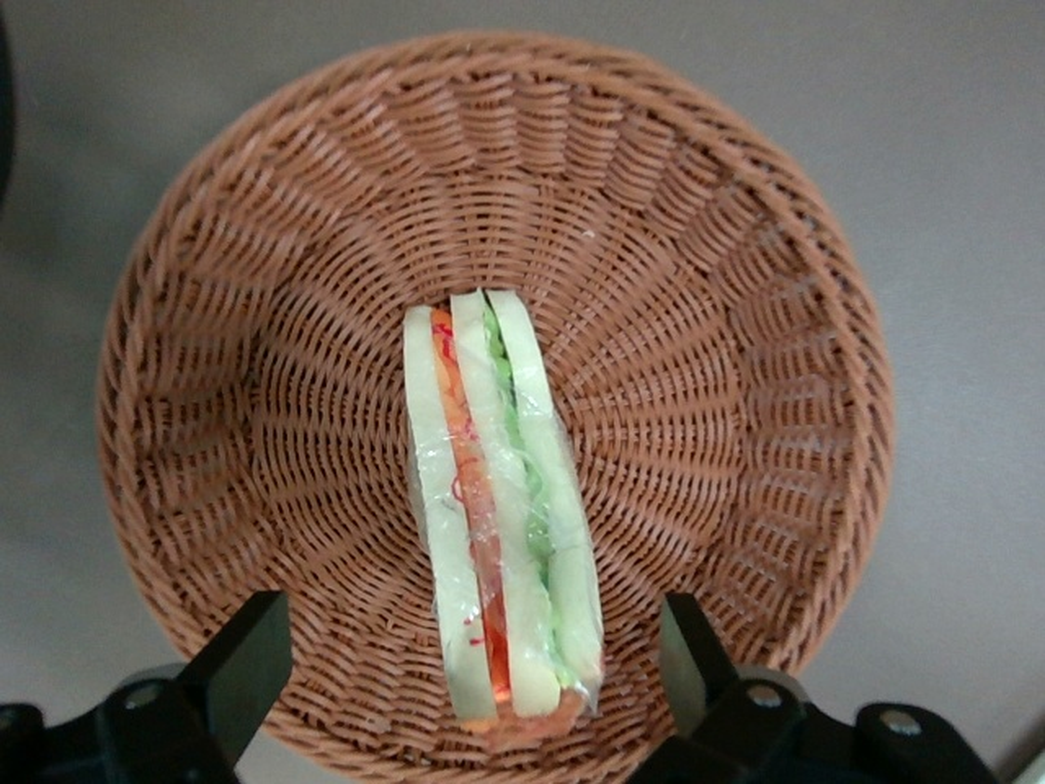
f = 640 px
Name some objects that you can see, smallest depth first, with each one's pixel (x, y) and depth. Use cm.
- wrapped sandwich: [500, 512]; 19.6 cm
- brown wicker basket: [711, 338]; 26.5 cm

